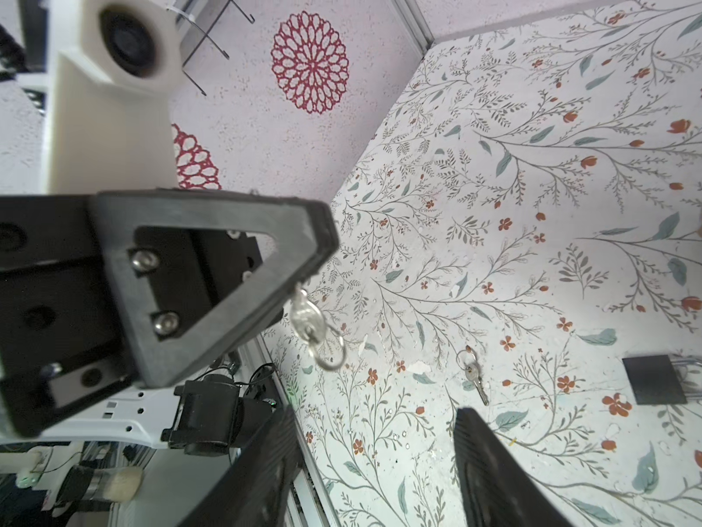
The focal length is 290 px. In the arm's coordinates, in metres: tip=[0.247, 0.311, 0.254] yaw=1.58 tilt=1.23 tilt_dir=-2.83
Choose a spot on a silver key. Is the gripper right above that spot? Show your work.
Silver key: at (473, 370)
Spot straight below the gripper: (556, 467)
Error right in the picture ≈ -0.051 m
Error up in the picture ≈ 0.081 m
Picture right, in the arm's axes = (cos(yaw), sin(yaw)) = (cos(1.58), sin(1.58)) = (-0.009, 1.000)
Picture up, in the arm's axes = (-sin(yaw), cos(yaw)) = (-1.000, -0.009)
Move = error right × picture right + error up × picture up = -0.051 × (-0.009, 1.000) + 0.081 × (-1.000, -0.009) = (-0.081, -0.052) m
Target = tip + move = (0.247, 0.311) + (-0.081, -0.052) = (0.166, 0.259) m
Distance to move = √((-0.081)² + (-0.052)²) = 0.096 m
Lined up (within 0.02 m)? 0.096 ≥ 0.02, so no
